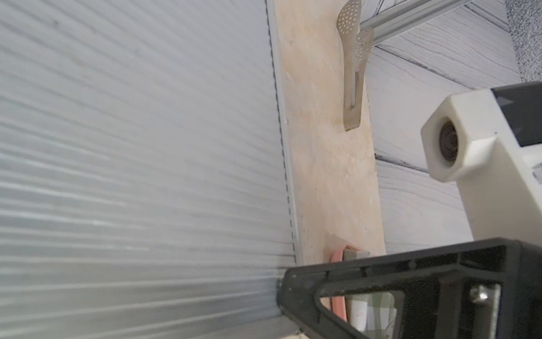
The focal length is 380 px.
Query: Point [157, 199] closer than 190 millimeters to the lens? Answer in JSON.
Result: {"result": true}
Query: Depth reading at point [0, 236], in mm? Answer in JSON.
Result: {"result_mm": 64}
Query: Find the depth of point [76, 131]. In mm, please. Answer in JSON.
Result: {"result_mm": 83}
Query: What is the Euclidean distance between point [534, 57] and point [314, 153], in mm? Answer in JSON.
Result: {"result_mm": 430}
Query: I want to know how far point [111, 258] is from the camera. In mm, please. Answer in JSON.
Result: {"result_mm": 81}
